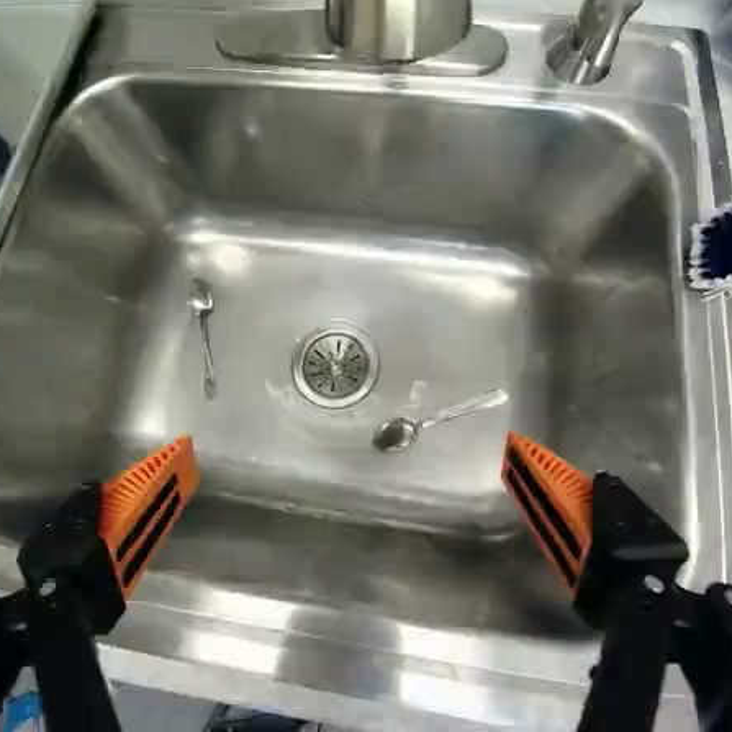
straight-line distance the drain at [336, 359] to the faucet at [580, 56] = 368 mm
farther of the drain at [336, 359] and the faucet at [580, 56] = the drain
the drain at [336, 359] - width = 104 mm
